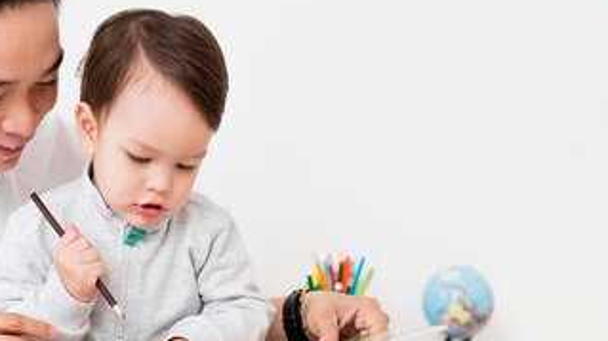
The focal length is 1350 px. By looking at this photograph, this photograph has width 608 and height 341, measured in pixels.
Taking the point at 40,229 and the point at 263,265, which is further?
the point at 263,265

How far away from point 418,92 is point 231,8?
0.36 m

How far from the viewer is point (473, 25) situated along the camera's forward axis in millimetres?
2328

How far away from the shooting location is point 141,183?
4.43 ft

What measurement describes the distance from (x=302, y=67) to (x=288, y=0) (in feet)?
0.36

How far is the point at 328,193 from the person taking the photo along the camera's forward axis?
2234mm

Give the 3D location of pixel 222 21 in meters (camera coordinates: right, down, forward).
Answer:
(-0.13, -0.24, 2.16)

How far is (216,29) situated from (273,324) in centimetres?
73

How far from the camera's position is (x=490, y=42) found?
2.34 metres

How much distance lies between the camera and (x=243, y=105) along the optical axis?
2174 mm

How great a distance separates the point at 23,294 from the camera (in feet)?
4.40

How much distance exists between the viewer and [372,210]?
2.26 meters

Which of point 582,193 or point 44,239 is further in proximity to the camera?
point 582,193

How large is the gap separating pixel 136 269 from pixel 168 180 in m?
0.11

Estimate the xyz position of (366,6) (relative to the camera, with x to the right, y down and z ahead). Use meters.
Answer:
(0.10, -0.27, 2.27)

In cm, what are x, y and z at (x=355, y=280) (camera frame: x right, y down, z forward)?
(8, 16, 202)

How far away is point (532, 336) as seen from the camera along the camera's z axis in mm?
2352

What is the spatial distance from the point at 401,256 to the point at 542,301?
276 mm

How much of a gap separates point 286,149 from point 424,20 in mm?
335

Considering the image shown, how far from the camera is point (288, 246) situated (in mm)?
2204

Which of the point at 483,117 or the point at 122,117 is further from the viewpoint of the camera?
the point at 483,117
